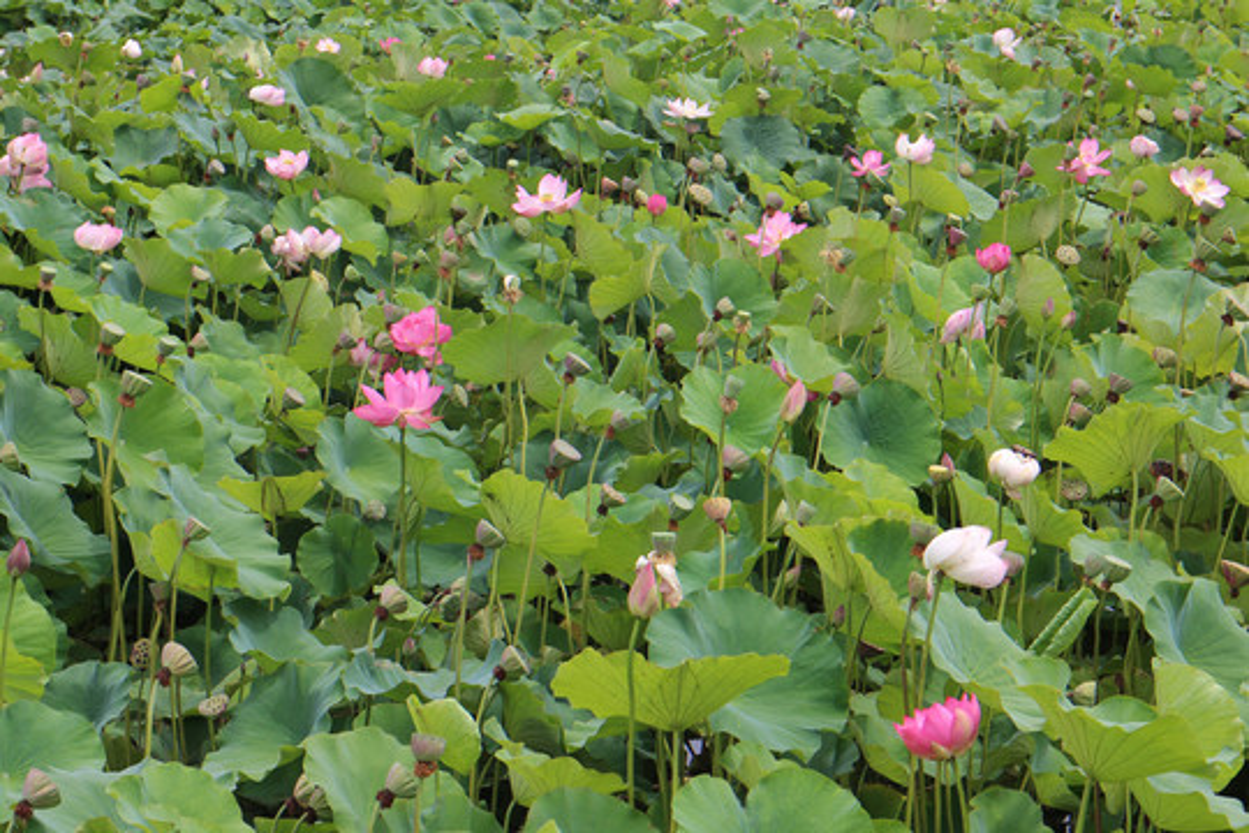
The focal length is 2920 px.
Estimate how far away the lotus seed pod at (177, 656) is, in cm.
656.5
